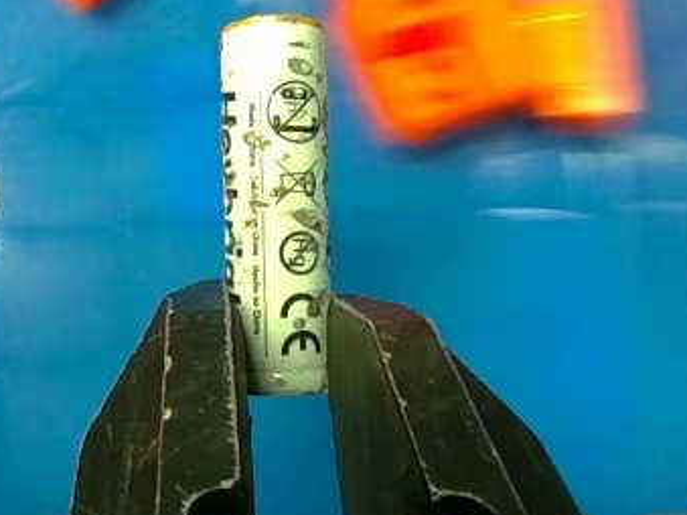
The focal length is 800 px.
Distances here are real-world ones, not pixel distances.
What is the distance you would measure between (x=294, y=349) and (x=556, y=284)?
3.24 inches

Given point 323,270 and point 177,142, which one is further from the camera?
point 177,142

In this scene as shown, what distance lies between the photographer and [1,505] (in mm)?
131

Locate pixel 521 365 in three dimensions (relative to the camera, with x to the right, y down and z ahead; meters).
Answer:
(0.035, 0.022, 0.166)

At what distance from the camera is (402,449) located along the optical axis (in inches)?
2.82

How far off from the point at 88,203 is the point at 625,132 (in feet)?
0.37

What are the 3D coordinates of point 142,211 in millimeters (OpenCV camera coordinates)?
(-38, -9, 147)

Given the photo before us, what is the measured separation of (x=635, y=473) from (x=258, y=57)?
0.12 m

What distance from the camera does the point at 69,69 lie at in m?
0.15

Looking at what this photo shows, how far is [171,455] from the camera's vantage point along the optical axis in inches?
2.60

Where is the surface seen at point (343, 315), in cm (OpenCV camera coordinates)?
(0.0, 0.7, 10.2)

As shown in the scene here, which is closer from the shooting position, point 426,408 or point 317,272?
point 426,408

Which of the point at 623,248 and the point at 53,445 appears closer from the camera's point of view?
the point at 53,445

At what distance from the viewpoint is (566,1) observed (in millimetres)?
167

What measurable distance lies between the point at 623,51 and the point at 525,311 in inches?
2.45

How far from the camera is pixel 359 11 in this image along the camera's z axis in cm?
15.6

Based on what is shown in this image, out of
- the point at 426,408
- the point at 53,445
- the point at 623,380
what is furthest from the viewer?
the point at 623,380

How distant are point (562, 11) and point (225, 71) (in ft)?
0.27

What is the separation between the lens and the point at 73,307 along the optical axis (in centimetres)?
14.1

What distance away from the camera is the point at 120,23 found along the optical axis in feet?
0.50

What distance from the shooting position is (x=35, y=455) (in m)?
0.14

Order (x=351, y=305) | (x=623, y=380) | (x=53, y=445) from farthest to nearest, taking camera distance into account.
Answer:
(x=623, y=380) > (x=53, y=445) > (x=351, y=305)
